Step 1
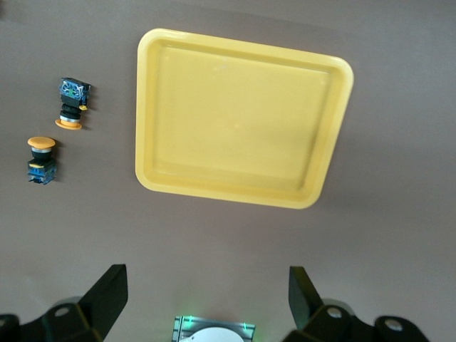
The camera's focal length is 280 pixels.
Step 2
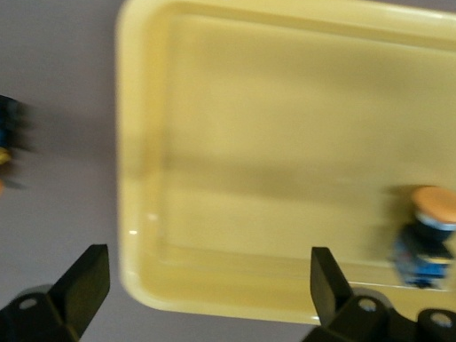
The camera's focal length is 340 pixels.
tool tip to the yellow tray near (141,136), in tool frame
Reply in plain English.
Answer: Estimate: 5.2 cm to the left, 4.7 cm up and 7.2 cm forward.
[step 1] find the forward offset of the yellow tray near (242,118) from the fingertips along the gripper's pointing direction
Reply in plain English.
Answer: Around 32.7 cm to go.
